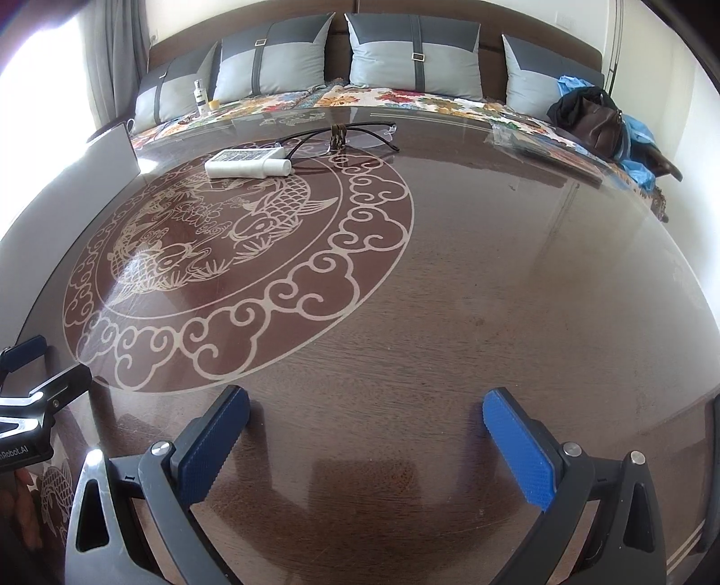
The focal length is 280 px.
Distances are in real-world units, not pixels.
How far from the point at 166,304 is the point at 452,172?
0.874ft

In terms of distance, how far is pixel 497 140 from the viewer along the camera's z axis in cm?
31.4

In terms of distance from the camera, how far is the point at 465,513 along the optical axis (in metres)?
0.083

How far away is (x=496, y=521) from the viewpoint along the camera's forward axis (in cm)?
7.9

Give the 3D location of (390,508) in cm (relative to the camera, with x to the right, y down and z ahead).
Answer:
(1.0, 7.8, 8.7)

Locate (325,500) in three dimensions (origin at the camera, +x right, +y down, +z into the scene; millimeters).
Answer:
(-15, 75, 89)

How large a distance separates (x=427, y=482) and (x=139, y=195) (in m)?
0.413

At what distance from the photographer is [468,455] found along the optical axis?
99mm

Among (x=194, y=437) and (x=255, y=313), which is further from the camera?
(x=255, y=313)

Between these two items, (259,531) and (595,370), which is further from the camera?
(595,370)

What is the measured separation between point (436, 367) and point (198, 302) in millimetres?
138

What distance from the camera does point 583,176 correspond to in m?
0.289

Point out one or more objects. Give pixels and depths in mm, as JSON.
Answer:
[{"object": "small bottle", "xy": [200, 97], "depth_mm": 718}]

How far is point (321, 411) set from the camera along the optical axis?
111 millimetres

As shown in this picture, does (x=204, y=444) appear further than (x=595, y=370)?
No

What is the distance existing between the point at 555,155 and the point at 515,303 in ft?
1.101

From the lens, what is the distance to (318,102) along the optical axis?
696mm

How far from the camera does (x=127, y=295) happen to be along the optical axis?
14.9cm
